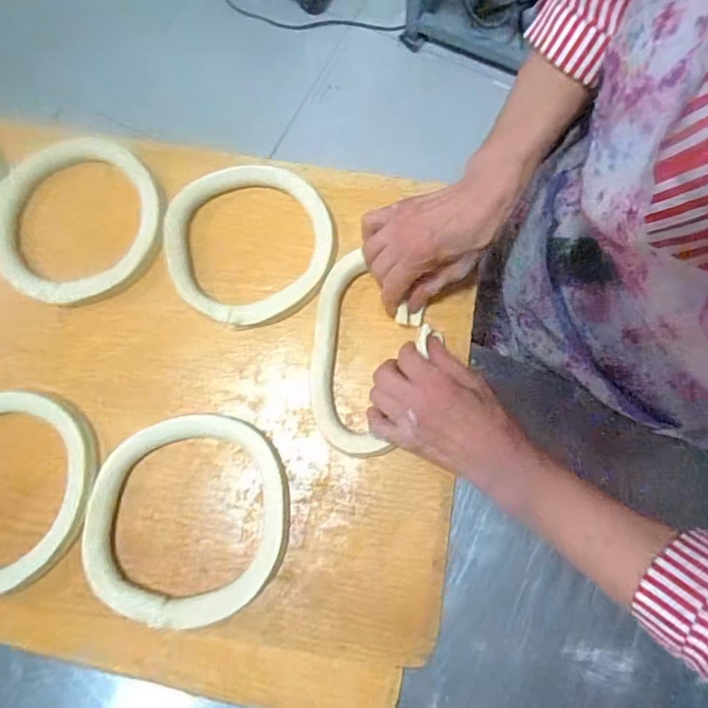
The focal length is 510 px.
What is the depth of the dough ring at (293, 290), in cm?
46.8
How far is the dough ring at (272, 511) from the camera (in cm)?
41.0
